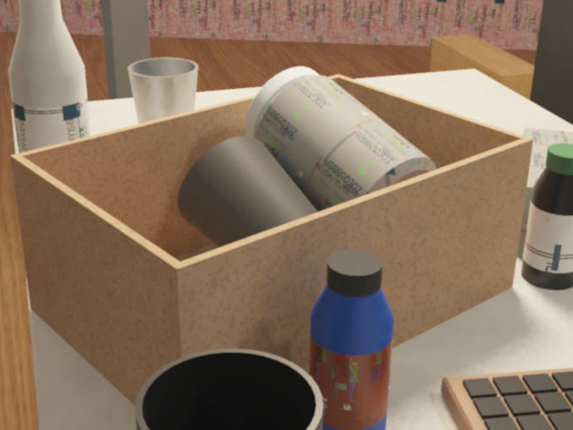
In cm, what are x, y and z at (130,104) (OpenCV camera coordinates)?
(-18.7, -13.2, 106.3)

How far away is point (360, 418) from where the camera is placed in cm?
50.2

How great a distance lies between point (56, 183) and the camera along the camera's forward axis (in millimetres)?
551

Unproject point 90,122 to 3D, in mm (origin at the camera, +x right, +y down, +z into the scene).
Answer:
(-222, -105, 1005)

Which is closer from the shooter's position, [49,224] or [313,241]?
[313,241]

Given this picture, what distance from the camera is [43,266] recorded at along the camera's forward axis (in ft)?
1.971

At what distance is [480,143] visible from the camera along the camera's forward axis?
2.171 ft

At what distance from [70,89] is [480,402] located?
0.393 m

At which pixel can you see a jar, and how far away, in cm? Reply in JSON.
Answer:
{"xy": [329, 139], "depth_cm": 60.4}

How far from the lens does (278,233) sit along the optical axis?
0.495 meters

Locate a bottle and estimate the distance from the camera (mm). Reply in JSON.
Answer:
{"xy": [352, 343], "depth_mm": 480}

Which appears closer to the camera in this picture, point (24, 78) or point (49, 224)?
point (49, 224)

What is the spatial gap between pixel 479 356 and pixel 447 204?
0.104m

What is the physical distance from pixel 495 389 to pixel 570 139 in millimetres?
328

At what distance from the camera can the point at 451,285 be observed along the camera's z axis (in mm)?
627

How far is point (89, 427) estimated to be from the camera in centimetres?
52.6

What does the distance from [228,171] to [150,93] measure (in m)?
0.303

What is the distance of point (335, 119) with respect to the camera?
61.2 cm

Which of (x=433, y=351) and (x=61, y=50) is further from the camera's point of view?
(x=61, y=50)
